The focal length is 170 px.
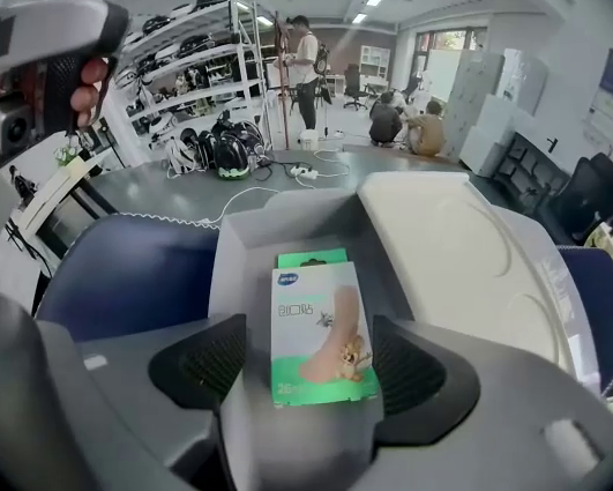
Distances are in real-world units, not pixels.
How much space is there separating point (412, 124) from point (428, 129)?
25.9 centimetres

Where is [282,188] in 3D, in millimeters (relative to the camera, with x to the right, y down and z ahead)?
(-199, -462, 1361)

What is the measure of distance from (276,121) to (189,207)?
2.407 m

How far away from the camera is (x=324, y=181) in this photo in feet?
4.617

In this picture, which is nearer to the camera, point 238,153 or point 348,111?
point 238,153

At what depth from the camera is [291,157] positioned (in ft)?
5.394

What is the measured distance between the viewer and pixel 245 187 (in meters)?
1.381

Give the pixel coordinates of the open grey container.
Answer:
[240,243]

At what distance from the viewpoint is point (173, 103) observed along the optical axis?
126.8 centimetres

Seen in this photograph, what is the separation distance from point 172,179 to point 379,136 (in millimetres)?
2777

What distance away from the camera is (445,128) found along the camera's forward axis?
2.028m

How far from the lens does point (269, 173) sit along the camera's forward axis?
148.6 cm

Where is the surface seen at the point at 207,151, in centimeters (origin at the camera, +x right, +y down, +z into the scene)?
(-97.2, -89.6, 141.2)

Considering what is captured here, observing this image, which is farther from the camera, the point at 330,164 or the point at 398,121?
the point at 398,121

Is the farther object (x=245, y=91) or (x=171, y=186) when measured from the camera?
(x=171, y=186)

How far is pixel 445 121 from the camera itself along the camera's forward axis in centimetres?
199.0

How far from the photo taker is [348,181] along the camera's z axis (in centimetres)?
141.0

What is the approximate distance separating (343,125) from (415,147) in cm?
159.5
